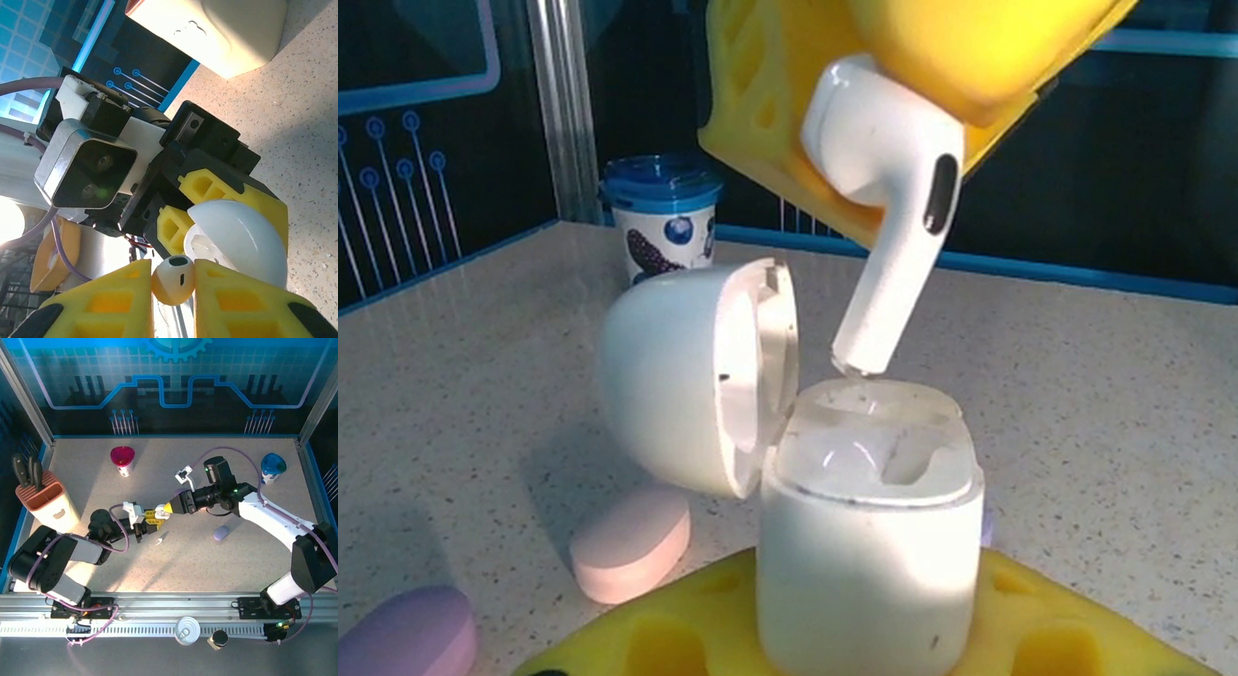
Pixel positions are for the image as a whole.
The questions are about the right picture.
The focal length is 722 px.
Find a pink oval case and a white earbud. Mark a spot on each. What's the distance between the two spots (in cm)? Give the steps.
Pink oval case: at (628, 545), depth ≈ 30.3 cm
White earbud: at (886, 200), depth ≈ 7.1 cm
Difference in the image plane ≈ 14.2 cm
Depth difference = 30.3 - 7.1 = 23.2 cm
Distance = √(difference in the image plane² + depth difference²) = √(14.2² + 23.2²) = 27.2 cm
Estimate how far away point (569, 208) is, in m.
0.84
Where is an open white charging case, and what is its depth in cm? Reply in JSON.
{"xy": [863, 586], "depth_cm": 6.2}
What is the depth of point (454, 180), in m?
0.69
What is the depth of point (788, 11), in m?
0.09
